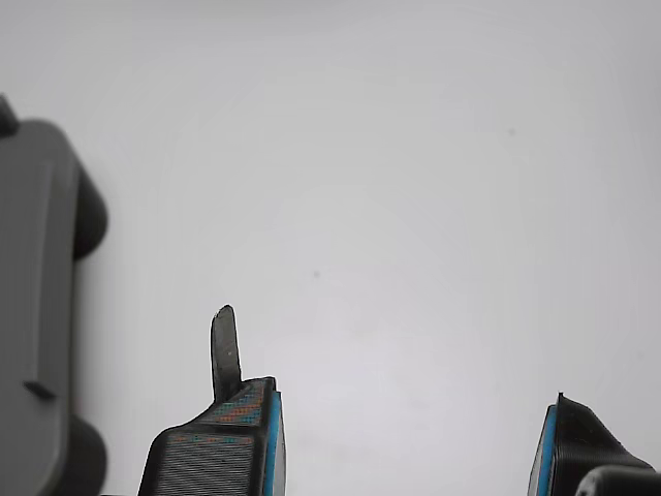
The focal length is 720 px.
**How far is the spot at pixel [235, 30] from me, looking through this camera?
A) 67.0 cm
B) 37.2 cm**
B

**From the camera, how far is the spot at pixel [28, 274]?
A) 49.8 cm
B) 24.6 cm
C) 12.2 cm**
B

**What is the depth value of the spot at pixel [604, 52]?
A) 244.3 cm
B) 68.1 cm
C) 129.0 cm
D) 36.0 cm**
D

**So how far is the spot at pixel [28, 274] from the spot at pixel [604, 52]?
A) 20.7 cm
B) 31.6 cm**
B

